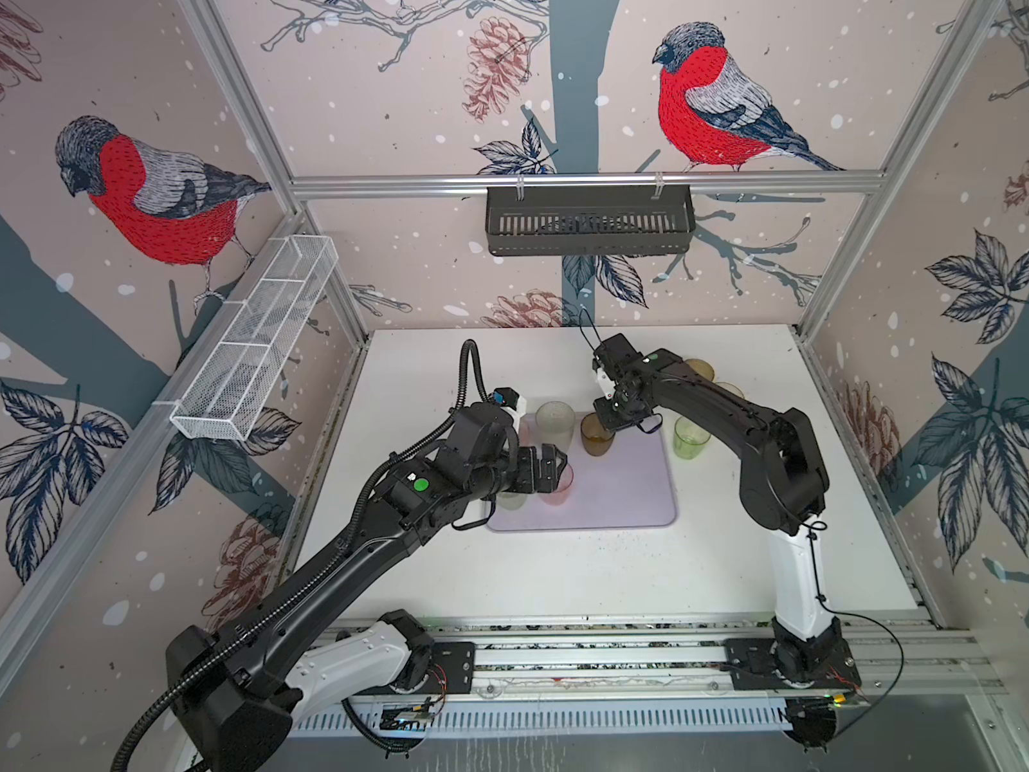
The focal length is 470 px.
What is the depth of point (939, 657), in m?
0.763
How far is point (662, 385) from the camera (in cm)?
68.8
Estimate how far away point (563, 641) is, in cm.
78.3
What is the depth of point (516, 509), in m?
0.914
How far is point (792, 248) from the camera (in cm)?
108.6
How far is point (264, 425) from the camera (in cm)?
89.4
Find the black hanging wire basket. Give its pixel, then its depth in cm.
(518, 224), 94.7 cm
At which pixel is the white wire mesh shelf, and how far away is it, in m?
(223, 399), 0.710 m
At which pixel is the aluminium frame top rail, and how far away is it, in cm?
(298, 179), 93.7 cm
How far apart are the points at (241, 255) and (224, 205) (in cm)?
8.8
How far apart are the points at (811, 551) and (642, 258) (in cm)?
73.5
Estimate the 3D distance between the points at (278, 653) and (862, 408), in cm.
113.4
